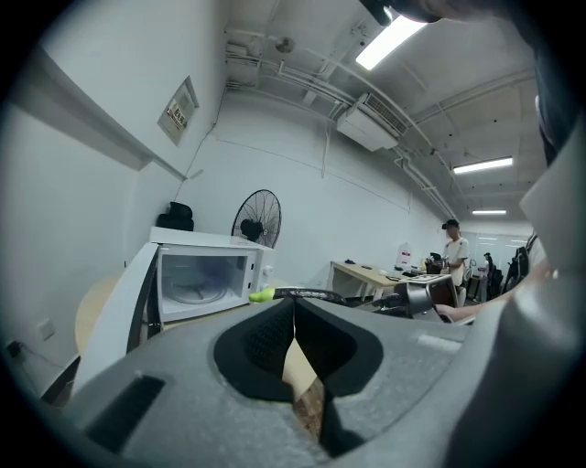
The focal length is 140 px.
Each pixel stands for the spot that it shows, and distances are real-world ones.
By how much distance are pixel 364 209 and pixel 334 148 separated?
1239mm

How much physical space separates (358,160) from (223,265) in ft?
9.09

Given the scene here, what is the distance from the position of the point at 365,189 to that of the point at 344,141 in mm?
988

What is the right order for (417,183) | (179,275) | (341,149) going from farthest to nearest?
1. (417,183)
2. (341,149)
3. (179,275)

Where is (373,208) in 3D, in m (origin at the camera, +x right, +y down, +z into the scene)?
(1.570, -0.440, 2.493)

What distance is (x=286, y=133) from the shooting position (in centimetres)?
184.9

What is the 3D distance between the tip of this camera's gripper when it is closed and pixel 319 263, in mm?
2121

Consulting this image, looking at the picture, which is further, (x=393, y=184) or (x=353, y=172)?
(x=393, y=184)

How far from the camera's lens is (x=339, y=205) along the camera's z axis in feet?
7.26

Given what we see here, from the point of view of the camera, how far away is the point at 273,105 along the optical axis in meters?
1.72

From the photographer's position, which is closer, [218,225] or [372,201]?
[218,225]

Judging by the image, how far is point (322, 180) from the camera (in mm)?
2092

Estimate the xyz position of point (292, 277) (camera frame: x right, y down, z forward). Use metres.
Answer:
(-0.012, 0.691, 1.996)

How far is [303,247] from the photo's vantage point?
6.666 ft

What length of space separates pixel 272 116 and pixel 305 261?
230.0 cm

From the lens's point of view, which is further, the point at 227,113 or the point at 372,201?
the point at 372,201

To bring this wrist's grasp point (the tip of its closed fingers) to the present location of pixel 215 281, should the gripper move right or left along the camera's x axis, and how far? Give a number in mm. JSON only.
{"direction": "left", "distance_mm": 353}

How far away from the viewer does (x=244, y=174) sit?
1702 mm

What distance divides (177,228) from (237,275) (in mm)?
1234

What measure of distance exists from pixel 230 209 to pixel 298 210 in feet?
3.04

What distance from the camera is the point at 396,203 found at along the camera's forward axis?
2.76 meters

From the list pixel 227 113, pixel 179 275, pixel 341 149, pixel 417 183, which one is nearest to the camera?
pixel 179 275

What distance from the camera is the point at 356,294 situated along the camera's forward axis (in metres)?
2.45

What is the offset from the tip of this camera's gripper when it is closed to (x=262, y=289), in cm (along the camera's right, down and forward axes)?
(-13.4, 18.5, 42.3)

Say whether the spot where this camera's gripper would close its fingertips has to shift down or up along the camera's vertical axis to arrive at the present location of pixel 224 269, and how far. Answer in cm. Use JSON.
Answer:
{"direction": "down", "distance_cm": 11.9}

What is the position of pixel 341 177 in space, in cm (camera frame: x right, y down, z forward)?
(81.2, -91.2, 220.5)

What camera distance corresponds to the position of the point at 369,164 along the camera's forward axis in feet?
7.95
